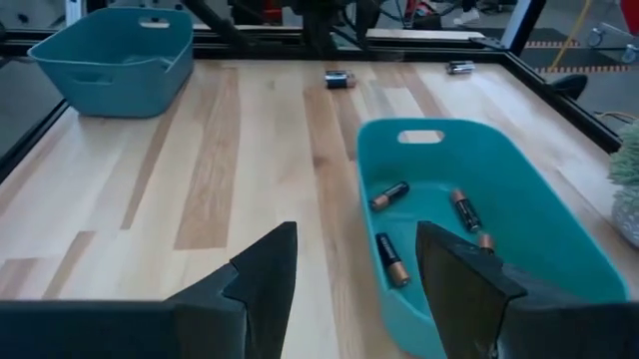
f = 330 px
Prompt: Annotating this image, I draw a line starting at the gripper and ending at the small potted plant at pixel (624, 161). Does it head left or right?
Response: right

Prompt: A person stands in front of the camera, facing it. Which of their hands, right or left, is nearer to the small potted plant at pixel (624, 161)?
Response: left

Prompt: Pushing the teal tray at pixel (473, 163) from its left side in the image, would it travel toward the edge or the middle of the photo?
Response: the edge

